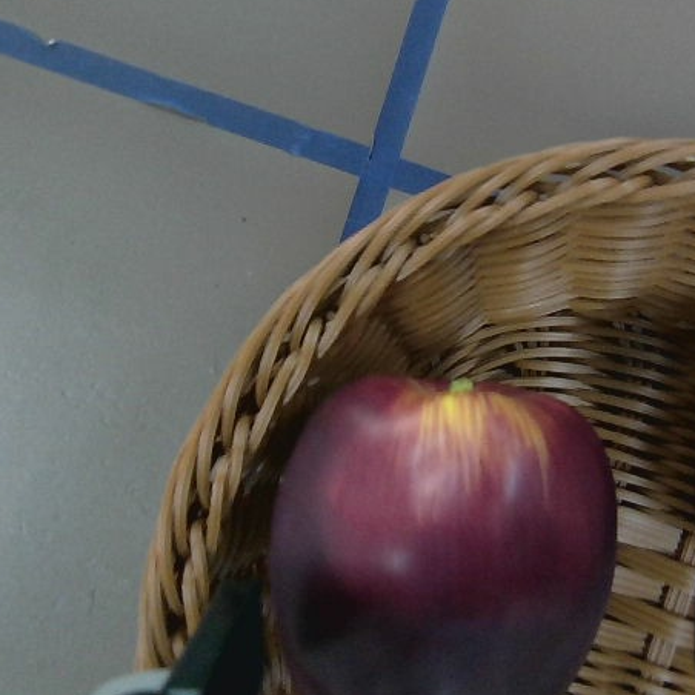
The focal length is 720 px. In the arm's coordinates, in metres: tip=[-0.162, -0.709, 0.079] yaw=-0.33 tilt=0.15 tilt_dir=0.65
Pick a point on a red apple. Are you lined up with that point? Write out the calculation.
Red apple: pixel (443, 525)
Going straight down, the gripper lands at: (473, 591)
Offset right in the picture: about -0.008 m
Offset up in the picture: about 0.020 m
Picture right, in the arm's axes = (cos(yaw), sin(yaw)) = (cos(-0.33), sin(-0.33)) = (0.946, -0.324)
Picture up, in the arm's axes = (-sin(yaw), cos(yaw)) = (0.324, 0.946)
Move = offset right * picture right + offset up * picture up = -0.008 * (0.946, -0.324) + 0.020 * (0.324, 0.946) = (-0.001, 0.022) m
Goal = tip + move = (-0.162, -0.709) + (-0.001, 0.022) = (-0.163, -0.687) m
Length of the move = sqrt((-0.001)^2 + 0.022^2) = 0.022 m
Lined up (within 0.02 m)? 0.022 >= 0.02, so no
